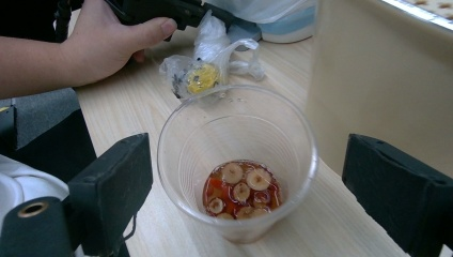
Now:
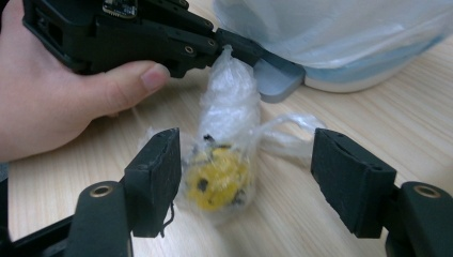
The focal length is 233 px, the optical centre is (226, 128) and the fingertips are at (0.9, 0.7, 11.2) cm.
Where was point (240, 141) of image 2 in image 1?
[216, 61]
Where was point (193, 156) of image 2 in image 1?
[190, 67]
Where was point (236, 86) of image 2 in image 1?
[214, 30]
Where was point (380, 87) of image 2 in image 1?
[309, 38]
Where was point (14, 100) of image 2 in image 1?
[93, 39]
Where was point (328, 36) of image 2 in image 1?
[265, 2]
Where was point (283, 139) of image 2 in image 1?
[244, 64]
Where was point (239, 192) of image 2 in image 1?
[215, 82]
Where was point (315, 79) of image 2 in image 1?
[266, 33]
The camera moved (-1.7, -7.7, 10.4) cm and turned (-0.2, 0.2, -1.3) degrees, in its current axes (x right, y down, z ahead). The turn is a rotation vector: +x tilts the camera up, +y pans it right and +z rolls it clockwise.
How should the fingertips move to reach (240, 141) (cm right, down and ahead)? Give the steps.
Match in image 1: (216, 61)
Lens distortion: small
With the camera's turn undone = (216, 61) rotated by (0.2, -0.2, 1.3) degrees = (217, 60)
Disparity in y = 60 − 141 = -81 px
Pixels from centre = 60 − 128 = -68 px
Depth = (focal length × move down − pixels from centre × move ahead) / disparity = (233 × (-7.7) − (-68) × 10.4) / (-81) = (-1794.1 − (-707.2)) / (-81) = -1086.9 / (-81) = 13.4 cm
Right of the camera = (x − centre x) × depth / focal length = (240 − 226) × 13.4 / 233 = 0.8 cm
Down from the camera = (y − centre y) × depth / focal length = (141 − 128) × 13.4 / 233 = 0.7 cm
From the fingertips = (right, down, depth) − fingertips = (0.8, 0.7, 13.4) − (0.9, 0.7, 11.2) = (-0.1, 0.0, 2.2) cm
Between the fingers? no
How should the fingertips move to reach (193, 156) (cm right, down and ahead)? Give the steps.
Match in image 1: (190, 67)
Lens distortion: small
With the camera's turn undone = (190, 67) rotated by (0.2, -0.2, 1.3) degrees = (191, 65)
Disparity in y = 65 − 156 = -91 px
Pixels from centre = 65 − 128 = -63 px
Depth = (focal length × move down − pixels from centre × move ahead) / disparity = (233 × (-7.7) − (-63) × 10.4) / (-91) = (-1794.1 − (-655.2)) / (-91) = -1138.9 / (-91) = 12.5 cm
Right of the camera = (x − centre x) × depth / focal length = (193 − 226) × 12.5 / 233 = -1.8 cm
Down from the camera = (y − centre y) × depth / focal length = (156 − 128) × 12.5 / 233 = 1.5 cm
From the fingertips = (right, down, depth) − fingertips = (-1.8, 1.5, 12.5) − (0.9, 0.7, 11.2) = (-2.7, 0.8, 1.3) cm
Between the fingers? maybe
